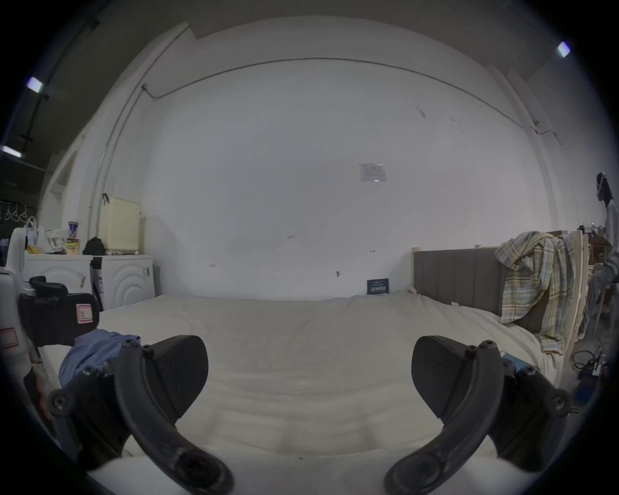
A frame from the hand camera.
How far back from the lens is the spot at pixel (454, 310)? In centimetres, please.
64 cm

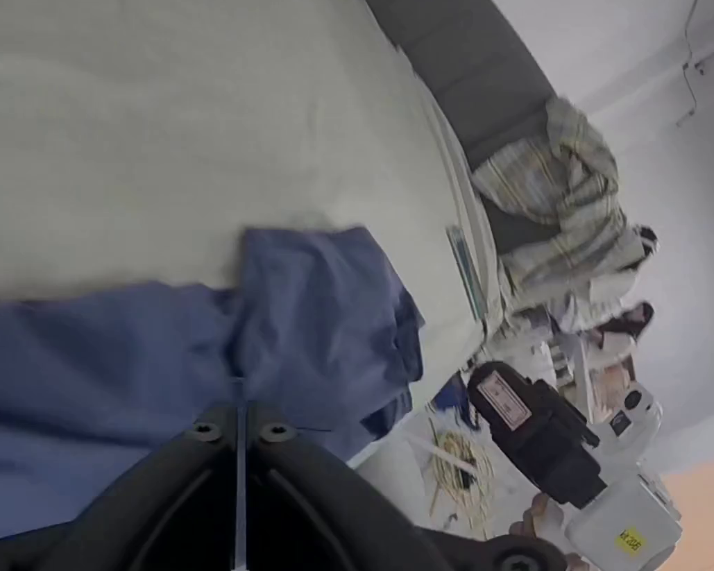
How far back from the lens is the shirt at (4, 384)? In centimetres, please.
11 cm

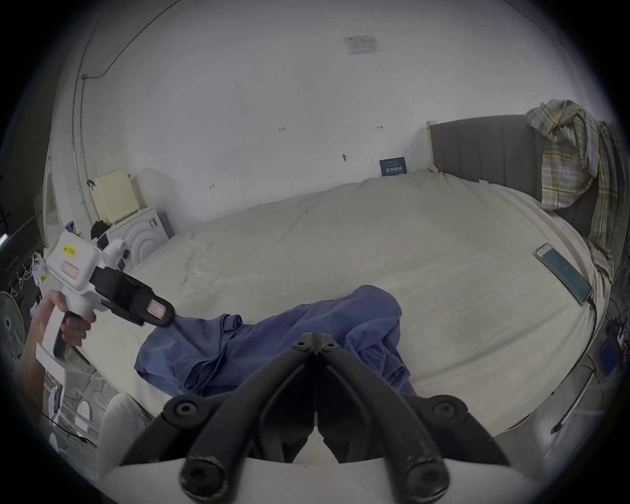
How far back from the lens is the spot at pixel (324, 231)? In centimetres, please.
52 cm

